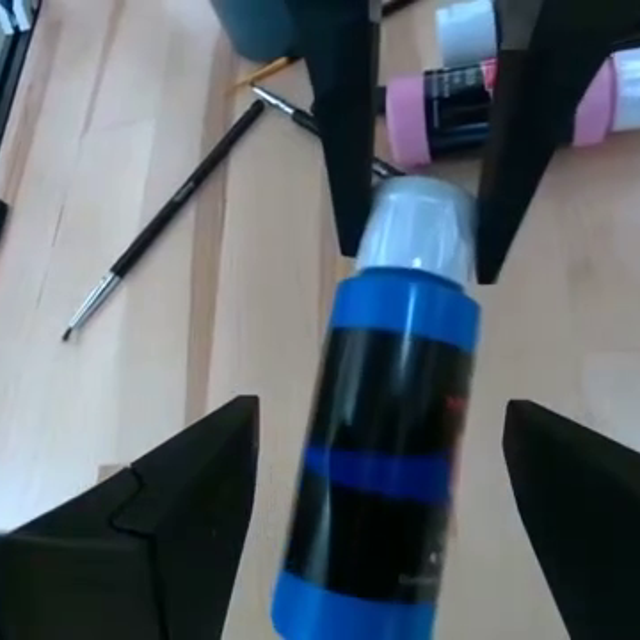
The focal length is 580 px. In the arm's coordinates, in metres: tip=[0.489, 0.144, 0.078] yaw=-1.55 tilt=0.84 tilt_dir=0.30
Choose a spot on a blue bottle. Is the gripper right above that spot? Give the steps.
Blue bottle: pixel (361, 568)
Going straight down, the gripper lands at: (387, 423)
Offset right in the image ≈ -0.007 m
Offset up in the image ≈ -0.026 m
Image right, in the arm's axes = (cos(yaw), sin(yaw)) = (cos(-1.55), sin(-1.55)) = (0.021, -1.000)
Image up, in the arm's axes = (-sin(yaw), cos(yaw)) = (1.000, 0.021)
Move = offset right * image right + offset up * image up = -0.007 * (0.021, -1.000) + (-0.026) * (1.000, 0.021) = (-0.026, 0.006) m
Goal = tip + move = (0.489, 0.144) + (-0.026, 0.006) = (0.463, 0.150) m
Length of the move = sqrt((-0.026)^2 + 0.006^2) = 0.027 m
Lined up (within 0.02 m)? 0.027 >= 0.02, so no
